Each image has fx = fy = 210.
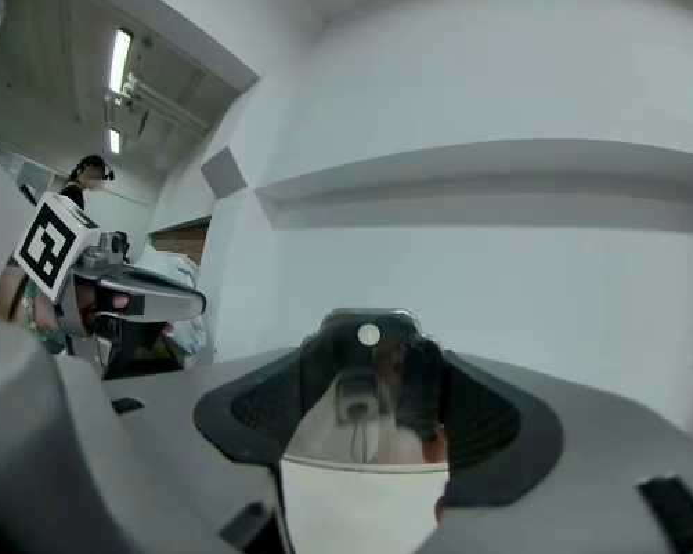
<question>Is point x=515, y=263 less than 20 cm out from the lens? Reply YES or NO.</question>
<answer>NO.</answer>
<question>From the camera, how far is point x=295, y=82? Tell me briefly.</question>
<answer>It's roughly 89.5 cm from the lens.</answer>
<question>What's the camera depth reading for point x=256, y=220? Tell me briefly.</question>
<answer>90.6 cm or so.</answer>
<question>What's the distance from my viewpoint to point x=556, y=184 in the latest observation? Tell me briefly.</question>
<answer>It's roughly 34.4 cm from the lens.</answer>
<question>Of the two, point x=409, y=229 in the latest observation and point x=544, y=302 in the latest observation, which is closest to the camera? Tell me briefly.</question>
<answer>Going with point x=544, y=302 in the latest observation.</answer>
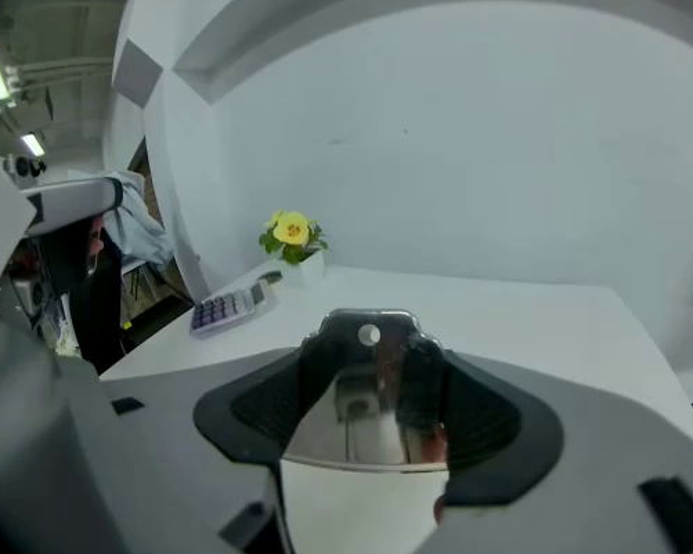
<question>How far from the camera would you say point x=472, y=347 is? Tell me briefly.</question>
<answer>I'd say 23.6 cm.</answer>
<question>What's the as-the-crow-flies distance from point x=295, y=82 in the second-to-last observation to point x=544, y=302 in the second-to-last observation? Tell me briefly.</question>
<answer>~151.1 cm</answer>
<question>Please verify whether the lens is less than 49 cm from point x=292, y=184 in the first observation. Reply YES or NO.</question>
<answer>NO.</answer>
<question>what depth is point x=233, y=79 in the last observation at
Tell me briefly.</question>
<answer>Point x=233, y=79 in the last observation sits about 49.1 cm away.</answer>
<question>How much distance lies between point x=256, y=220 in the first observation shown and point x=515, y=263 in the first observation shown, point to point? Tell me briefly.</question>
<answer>The distance is about 98.6 cm.</answer>
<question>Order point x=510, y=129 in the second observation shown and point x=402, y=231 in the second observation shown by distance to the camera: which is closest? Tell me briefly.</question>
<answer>It's point x=510, y=129 in the second observation shown.</answer>
